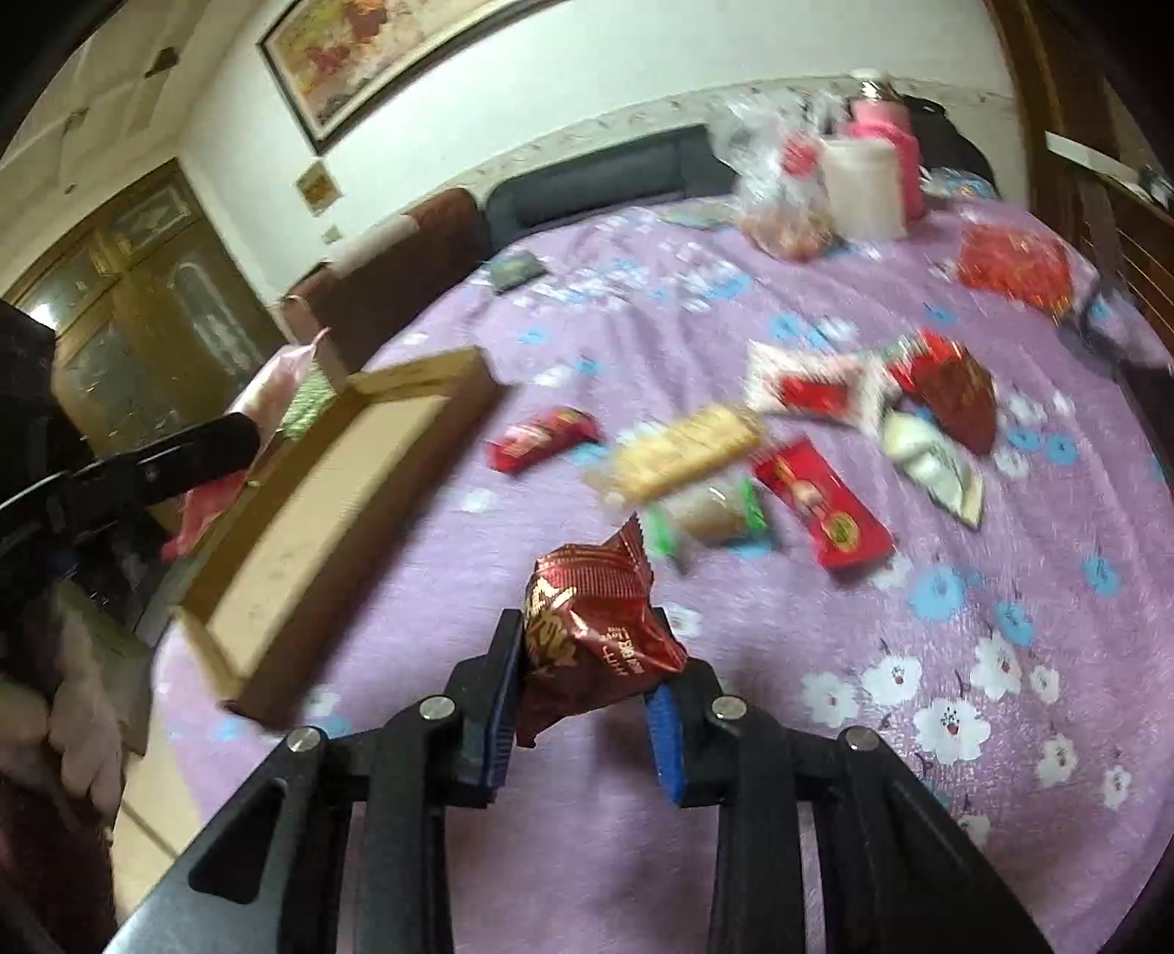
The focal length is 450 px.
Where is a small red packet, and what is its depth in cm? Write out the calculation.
Position in the image: (543, 437)
Edge pixels: (487, 460), (593, 417)
Size in pixels = sqrt((593 - 487)^2 + (460 - 417)^2) = 114 px
Actual size: about 6.8 cm
Distance from the camera = focal length * actual size / size in pixels = 450 * 6.8 / 114 = 26.8 cm
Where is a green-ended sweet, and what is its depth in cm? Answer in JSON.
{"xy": [715, 514], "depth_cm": 17.9}
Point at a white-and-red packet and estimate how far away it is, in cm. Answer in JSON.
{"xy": [815, 386], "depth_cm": 19.3}
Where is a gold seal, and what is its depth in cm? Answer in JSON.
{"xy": [841, 528], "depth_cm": 15.0}
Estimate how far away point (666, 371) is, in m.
0.278
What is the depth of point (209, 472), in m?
0.104
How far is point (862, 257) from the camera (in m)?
0.299
